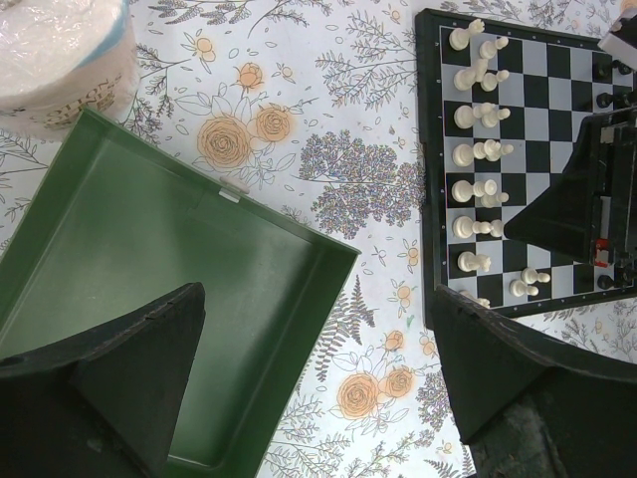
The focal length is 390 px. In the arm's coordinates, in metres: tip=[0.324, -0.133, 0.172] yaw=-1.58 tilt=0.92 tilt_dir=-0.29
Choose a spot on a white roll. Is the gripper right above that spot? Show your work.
White roll: pixel (67, 50)
Spot straight below the gripper: (243, 268)
Offset right in the picture ≈ -0.095 m
Offset up in the picture ≈ 0.099 m
Picture right, in the arm's axes = (cos(yaw), sin(yaw)) = (cos(-1.58), sin(-1.58)) = (-0.009, -1.000)
Picture up, in the arm's axes = (-sin(yaw), cos(yaw)) = (1.000, -0.009)
Move = offset right × picture right + offset up × picture up = -0.095 × (-0.009, -1.000) + 0.099 × (1.000, -0.009) = (0.100, 0.094) m
Target = tip + move = (0.324, -0.133) + (0.100, 0.094) = (0.424, -0.039) m
Distance to move = √(0.100² + 0.094²) = 0.137 m
Lined up (within 0.02 m)? 0.137 ≥ 0.02, so no
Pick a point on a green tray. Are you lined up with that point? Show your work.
Green tray: pixel (124, 224)
Spot straight below the gripper: (243, 268)
Offset right in the picture ≈ -0.082 m
Offset up in the picture ≈ 0.030 m
Picture right, in the arm's axes = (cos(yaw), sin(yaw)) = (cos(-1.58), sin(-1.58)) = (-0.009, -1.000)
Picture up, in the arm's axes = (-sin(yaw), cos(yaw)) = (1.000, -0.009)
Move = offset right × picture right + offset up × picture up = -0.082 × (-0.009, -1.000) + 0.030 × (1.000, -0.009) = (0.031, 0.082) m
Target = tip + move = (0.324, -0.133) + (0.031, 0.082) = (0.355, -0.051) m
Distance to move = √(0.031² + 0.082²) = 0.088 m
Lined up (within 0.02 m)? 0.088 ≥ 0.02, so no
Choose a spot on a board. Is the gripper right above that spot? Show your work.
Board: pixel (549, 92)
Spot straight below the gripper: (243, 268)
Offset right in the picture ≈ 0.295 m
Offset up in the picture ≈ 0.174 m
Picture right, in the arm's axes = (cos(yaw), sin(yaw)) = (cos(-1.58), sin(-1.58)) = (-0.009, -1.000)
Picture up, in the arm's axes = (-sin(yaw), cos(yaw)) = (1.000, -0.009)
Move = offset right × picture right + offset up × picture up = 0.295 × (-0.009, -1.000) + 0.174 × (1.000, -0.009) = (0.171, -0.297) m
Target = tip + move = (0.324, -0.133) + (0.171, -0.297) = (0.495, -0.430) m
Distance to move = √(0.171² + (-0.297)²) = 0.343 m
Lined up (within 0.02 m)? 0.343 ≥ 0.02, so no
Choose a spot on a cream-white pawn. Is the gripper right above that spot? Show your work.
Cream-white pawn: pixel (470, 261)
Spot straight below the gripper: (243, 268)
Offset right in the picture ≈ 0.196 m
Offset up in the picture ≈ 0.006 m
Picture right, in the arm's axes = (cos(yaw), sin(yaw)) = (cos(-1.58), sin(-1.58)) = (-0.009, -1.000)
Picture up, in the arm's axes = (-sin(yaw), cos(yaw)) = (1.000, -0.009)
Move = offset right × picture right + offset up × picture up = 0.196 × (-0.009, -1.000) + 0.006 × (1.000, -0.009) = (0.004, -0.196) m
Target = tip + move = (0.324, -0.133) + (0.004, -0.196) = (0.328, -0.329) m
Distance to move = √(0.004² + (-0.196)²) = 0.196 m
Lined up (within 0.02 m)? 0.196 ≥ 0.02, so no
